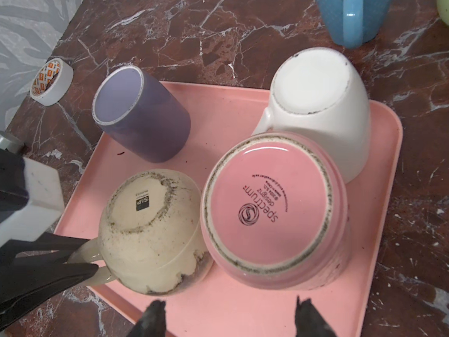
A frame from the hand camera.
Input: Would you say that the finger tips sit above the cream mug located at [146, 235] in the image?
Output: no
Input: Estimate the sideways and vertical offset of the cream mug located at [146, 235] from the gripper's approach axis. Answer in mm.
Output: left: 57 millimetres, then down: 44 millimetres
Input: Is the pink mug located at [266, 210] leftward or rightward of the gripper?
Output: right
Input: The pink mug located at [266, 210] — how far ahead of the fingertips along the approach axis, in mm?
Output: 58 millimetres
